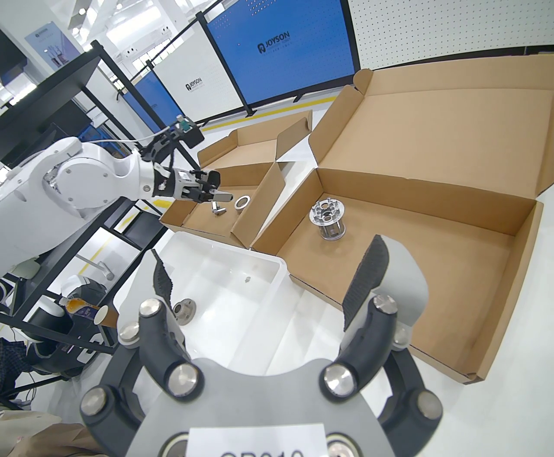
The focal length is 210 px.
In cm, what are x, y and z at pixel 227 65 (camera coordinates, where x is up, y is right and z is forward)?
(156.4, -45.5, 197.1)

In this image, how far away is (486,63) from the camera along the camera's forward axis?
28.4 cm

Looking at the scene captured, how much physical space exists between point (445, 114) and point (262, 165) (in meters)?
0.357

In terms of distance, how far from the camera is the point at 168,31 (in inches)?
115.87

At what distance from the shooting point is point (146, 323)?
0.072 meters

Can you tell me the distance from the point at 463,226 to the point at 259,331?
1.009ft

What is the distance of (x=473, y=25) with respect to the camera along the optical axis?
0.966m

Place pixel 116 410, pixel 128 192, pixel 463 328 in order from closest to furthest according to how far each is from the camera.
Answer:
pixel 116 410, pixel 463 328, pixel 128 192

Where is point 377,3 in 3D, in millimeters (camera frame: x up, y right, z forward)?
(1286, 602, 1081)

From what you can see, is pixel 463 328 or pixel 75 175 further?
pixel 75 175

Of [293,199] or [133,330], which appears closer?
[133,330]

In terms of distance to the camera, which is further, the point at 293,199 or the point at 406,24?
the point at 406,24

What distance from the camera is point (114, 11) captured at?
8.520ft

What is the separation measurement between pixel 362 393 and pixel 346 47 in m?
1.874

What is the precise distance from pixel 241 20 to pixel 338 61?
892mm

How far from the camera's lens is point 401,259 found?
3.26 inches

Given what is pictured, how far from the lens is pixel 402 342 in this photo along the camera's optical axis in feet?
0.243

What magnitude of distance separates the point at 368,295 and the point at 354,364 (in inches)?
1.02

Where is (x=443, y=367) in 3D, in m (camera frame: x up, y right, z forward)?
(-0.137, 0.165, 0.190)

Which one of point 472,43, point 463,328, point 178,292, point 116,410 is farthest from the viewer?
point 472,43

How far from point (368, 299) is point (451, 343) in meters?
0.235

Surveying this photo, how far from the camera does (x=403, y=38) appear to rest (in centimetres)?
115.1

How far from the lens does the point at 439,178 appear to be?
0.267 metres
